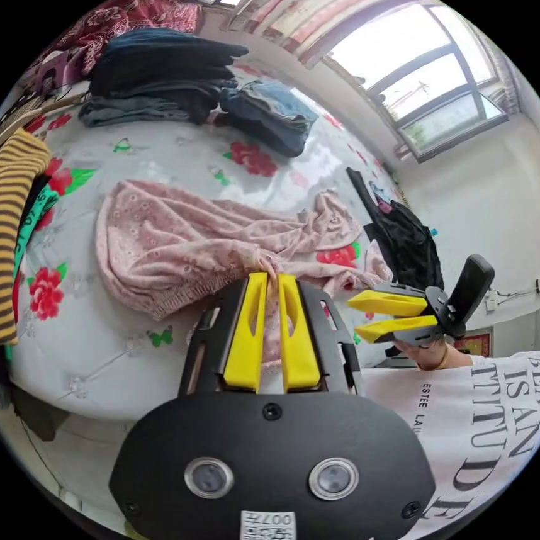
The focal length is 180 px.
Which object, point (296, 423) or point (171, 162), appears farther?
point (171, 162)

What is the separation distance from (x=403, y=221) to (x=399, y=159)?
1.50m

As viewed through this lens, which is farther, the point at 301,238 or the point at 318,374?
the point at 301,238

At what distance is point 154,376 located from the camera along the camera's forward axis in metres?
0.22

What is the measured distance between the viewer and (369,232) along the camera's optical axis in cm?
79.5

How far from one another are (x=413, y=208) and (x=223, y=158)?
230.2 centimetres

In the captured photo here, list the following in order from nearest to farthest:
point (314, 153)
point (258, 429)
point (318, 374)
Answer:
point (258, 429)
point (318, 374)
point (314, 153)

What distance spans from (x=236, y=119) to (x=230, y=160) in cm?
19.2

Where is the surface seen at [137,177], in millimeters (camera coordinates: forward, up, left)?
(305, 209, 301)

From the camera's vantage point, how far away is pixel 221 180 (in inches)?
16.68

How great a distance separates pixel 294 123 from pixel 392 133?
1885 millimetres

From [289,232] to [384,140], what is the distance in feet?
6.91

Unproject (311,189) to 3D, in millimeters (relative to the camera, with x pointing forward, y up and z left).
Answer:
(629, 308, -158)

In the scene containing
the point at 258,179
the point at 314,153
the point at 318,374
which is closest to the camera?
the point at 318,374

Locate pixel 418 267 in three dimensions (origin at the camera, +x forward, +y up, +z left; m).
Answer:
(0.868, 0.024, -0.920)

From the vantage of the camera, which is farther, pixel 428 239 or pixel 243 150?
pixel 428 239

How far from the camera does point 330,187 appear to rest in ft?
2.35

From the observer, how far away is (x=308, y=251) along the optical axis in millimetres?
494

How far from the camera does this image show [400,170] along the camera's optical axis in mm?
1768

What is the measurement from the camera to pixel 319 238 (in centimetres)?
51.7

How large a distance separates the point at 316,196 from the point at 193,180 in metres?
0.44

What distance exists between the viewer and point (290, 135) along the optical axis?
469 mm

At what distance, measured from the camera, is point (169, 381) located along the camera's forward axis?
9.16 inches
